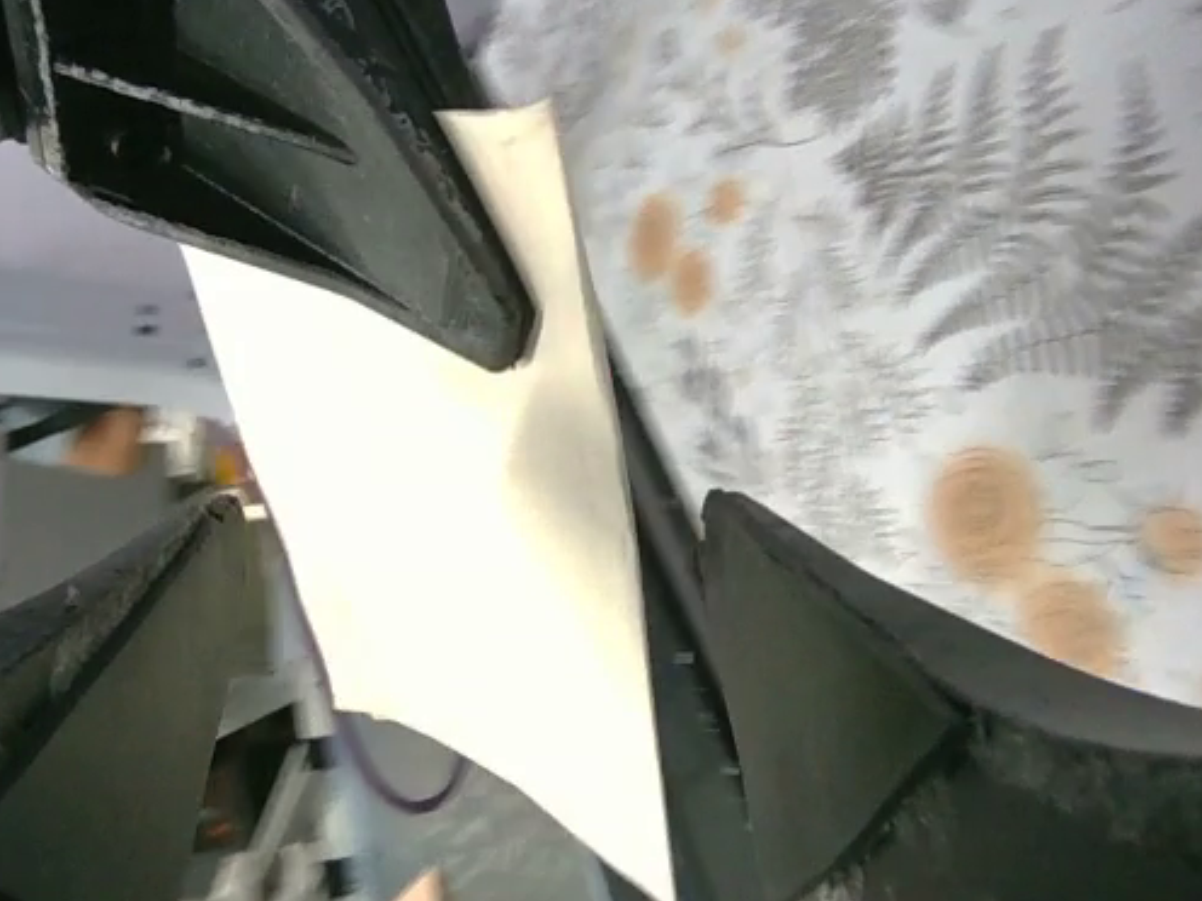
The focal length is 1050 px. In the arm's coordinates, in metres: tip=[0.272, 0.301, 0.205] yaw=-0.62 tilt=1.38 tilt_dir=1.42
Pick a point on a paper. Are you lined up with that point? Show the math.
Paper: at (434, 463)
Where the gripper would land, going straight down: (570, 511)
Offset right in the image ≈ -0.024 m
Offset up in the image ≈ 0.010 m
Image right, in the arm's axes = (cos(yaw), sin(yaw)) = (cos(-0.62), sin(-0.62)) = (0.814, -0.581)
Image up, in the arm's axes = (-sin(yaw), cos(yaw)) = (0.581, 0.814)
Move = offset right × image right + offset up × image up = -0.024 × (0.814, -0.581) + 0.010 × (0.581, 0.814) = (-0.014, 0.022) m
Goal = tip + move = (0.272, 0.301) + (-0.014, 0.022) = (0.258, 0.323) m
Distance to move = √((-0.014)² + 0.022²) = 0.026 m
Lined up (within 0.02 m)? 0.026 ≥ 0.02, so no
